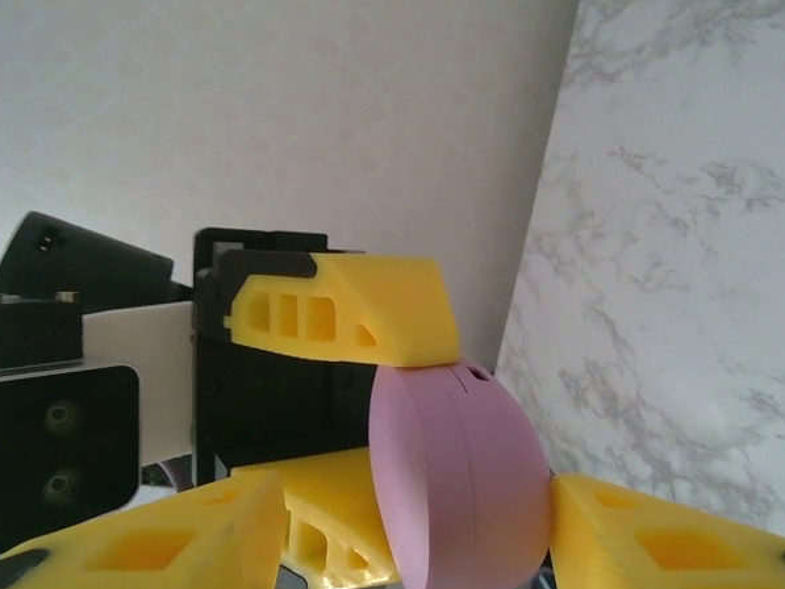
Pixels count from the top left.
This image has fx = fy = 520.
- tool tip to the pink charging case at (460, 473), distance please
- It measures 14 mm.
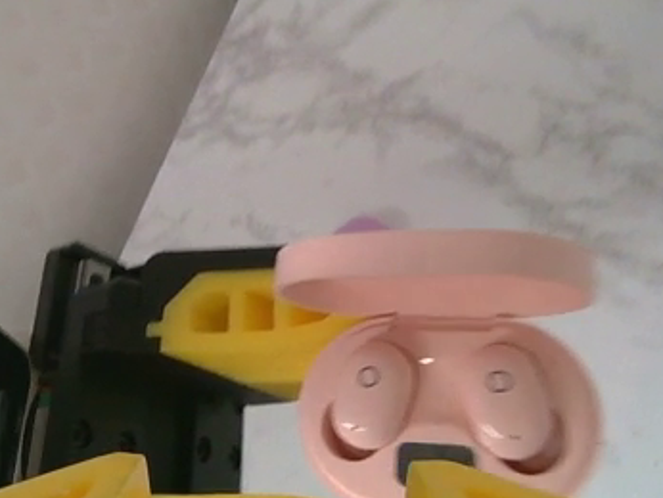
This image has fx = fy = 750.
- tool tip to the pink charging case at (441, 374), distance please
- It measures 66 mm.
